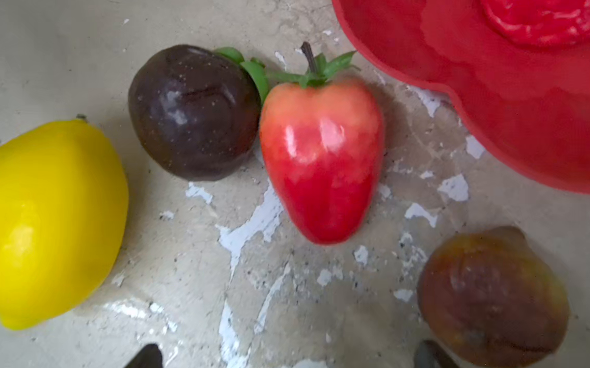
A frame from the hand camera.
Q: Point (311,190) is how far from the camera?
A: about 155 mm
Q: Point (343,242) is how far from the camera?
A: about 185 mm
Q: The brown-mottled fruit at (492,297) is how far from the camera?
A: about 135 mm
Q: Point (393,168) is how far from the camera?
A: about 192 mm
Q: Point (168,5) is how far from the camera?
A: about 220 mm
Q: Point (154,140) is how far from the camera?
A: about 152 mm
